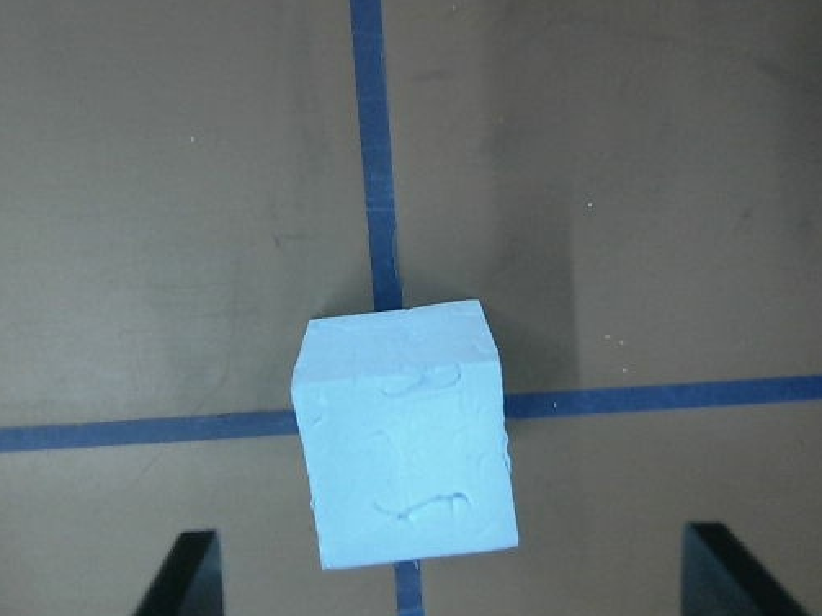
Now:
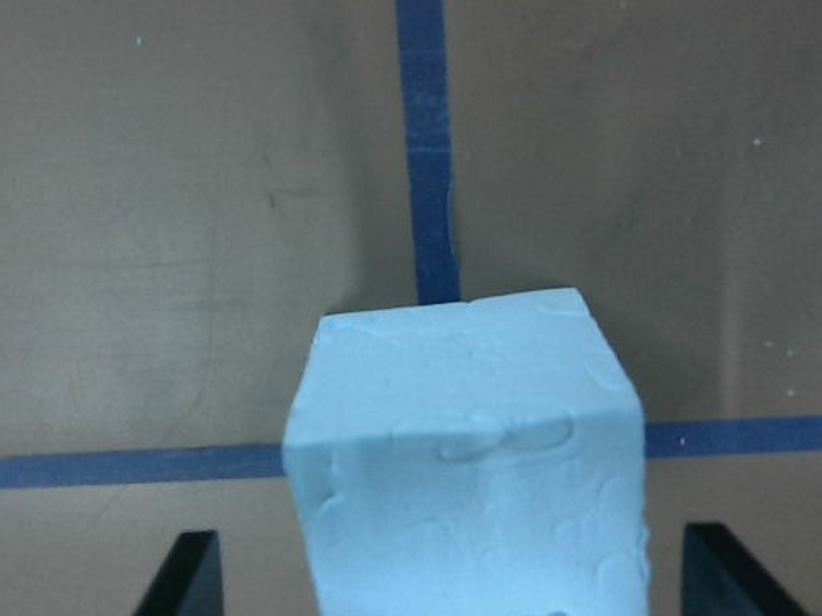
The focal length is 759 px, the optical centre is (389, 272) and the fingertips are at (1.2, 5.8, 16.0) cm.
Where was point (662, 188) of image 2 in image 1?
[532, 234]
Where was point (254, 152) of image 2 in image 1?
[265, 210]
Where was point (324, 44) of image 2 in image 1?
[312, 142]
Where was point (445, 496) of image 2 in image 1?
[387, 417]
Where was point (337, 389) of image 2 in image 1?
[322, 359]
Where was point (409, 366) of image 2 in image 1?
[367, 345]
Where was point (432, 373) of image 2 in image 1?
[381, 348]
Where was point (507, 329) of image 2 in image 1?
[430, 323]
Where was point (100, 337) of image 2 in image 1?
[155, 336]
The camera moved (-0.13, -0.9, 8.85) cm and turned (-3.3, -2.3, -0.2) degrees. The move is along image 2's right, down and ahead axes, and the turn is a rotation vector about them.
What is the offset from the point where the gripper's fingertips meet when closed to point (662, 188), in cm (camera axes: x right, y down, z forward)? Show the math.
In image 1: (532, 234)
Lens distortion: small
Corrected for the turn = (532, 234) rotated by (3.3, 2.3, 0.2) degrees = (565, 190)
Disparity in x = 565 − 662 = -97 px
Pixels from centre = 565 − 389 = 176 px
Depth = (focal length × move right − pixels from centre × move ahead) / disparity = (759 × (-0.13) − 176 × 8.85) / (-97) = (-98.67 − 1557.6) / (-97) = -1656.27 / (-97) = 17.1 cm
Right of the camera = (x − centre x) × depth / focal length = (662 − 389) × 17.1 / 759 = 6.2 cm
Down from the camera = (y − centre y) × depth / focal length = (188 − 272) × 17.1 / 759 = -1.9 cm
Offset = (right, down, depth) − fingertips = (6.2, -1.9, 17.1) − (1.2, 5.8, 16.0) = (5.0, -7.7, 1.1) cm
Is that point where the fingertips would close? no
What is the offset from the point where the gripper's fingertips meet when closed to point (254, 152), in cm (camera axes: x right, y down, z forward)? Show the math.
In image 1: (265, 210)
Lens distortion: small
Corrected for the turn = (265, 210) rotated by (3.3, 2.3, 0.2) degrees = (296, 166)
Disparity in x = 296 − 254 = 42 px
Pixels from centre = 296 − 389 = -93 px
Depth = (focal length × move right − pixels from centre × move ahead) / disparity = (759 × (-0.13) − (-93) × 8.85) / 42 = (-98.67 − (-823.05)) / 42 = 724.38 / 42 = 17.2 cm
Right of the camera = (x − centre x) × depth / focal length = (254 − 389) × 17.2 / 759 = -3.1 cm
Down from the camera = (y − centre y) × depth / focal length = (152 − 272) × 17.2 / 759 = -2.7 cm
Offset = (right, down, depth) − fingertips = (-3.1, -2.7, 17.2) − (1.2, 5.8, 16.0) = (-4.3, -8.5, 1.2) cm
Is that point where the fingertips would close? no
